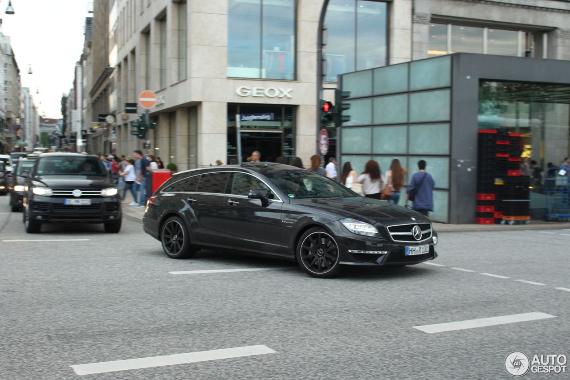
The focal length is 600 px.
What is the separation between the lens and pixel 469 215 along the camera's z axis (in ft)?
52.9

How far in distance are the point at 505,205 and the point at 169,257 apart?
1019 centimetres

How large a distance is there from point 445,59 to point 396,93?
83.4 inches

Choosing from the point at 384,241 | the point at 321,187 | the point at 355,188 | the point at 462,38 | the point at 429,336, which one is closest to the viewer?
the point at 429,336

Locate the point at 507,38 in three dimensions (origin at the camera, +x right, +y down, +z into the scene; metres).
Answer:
(10.28, -6.96, 27.77)

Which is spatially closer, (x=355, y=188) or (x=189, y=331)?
(x=189, y=331)

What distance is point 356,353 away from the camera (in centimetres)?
463

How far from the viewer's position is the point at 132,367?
13.9 ft

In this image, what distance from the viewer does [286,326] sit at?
539 centimetres

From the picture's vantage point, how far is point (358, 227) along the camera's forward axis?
755 centimetres

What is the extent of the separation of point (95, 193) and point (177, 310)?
742cm

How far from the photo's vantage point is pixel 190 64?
25.2 meters

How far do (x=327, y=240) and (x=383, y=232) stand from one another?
73 cm

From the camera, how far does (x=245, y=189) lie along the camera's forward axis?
881 centimetres

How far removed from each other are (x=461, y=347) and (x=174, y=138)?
91.9 ft

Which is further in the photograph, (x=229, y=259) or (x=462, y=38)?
(x=462, y=38)

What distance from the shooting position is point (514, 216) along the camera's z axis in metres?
16.2

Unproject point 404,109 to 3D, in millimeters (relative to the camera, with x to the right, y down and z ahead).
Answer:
(3502, -2357, 17703)

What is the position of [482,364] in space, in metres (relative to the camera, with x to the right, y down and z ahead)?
(1.44, 1.27, 4.40)

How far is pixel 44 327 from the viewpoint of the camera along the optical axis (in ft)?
17.4

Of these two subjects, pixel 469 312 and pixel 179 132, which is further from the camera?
pixel 179 132

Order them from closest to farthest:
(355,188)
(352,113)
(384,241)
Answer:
(384,241)
(355,188)
(352,113)

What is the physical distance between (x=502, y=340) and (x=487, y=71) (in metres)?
12.5
